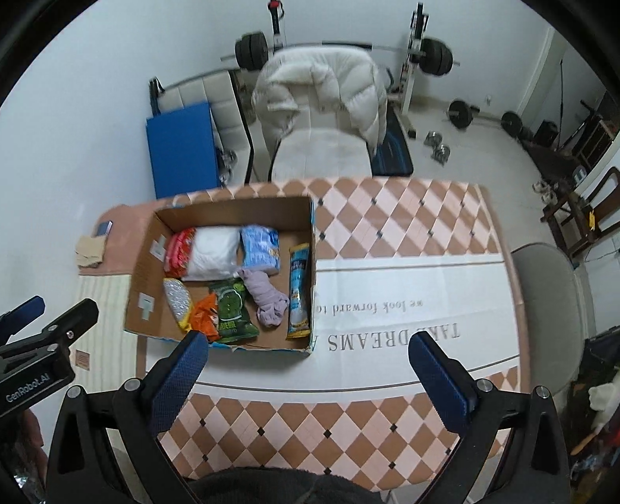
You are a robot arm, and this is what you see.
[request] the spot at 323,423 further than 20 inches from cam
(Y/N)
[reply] N
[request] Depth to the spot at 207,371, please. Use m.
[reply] 0.388 meters
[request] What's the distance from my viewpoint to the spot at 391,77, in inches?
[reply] 61.8 inches
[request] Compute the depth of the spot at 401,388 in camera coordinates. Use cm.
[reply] 35.7 centimeters
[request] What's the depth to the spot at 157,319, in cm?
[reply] 41.5 centimeters
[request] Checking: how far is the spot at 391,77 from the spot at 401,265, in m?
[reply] 1.944 meters
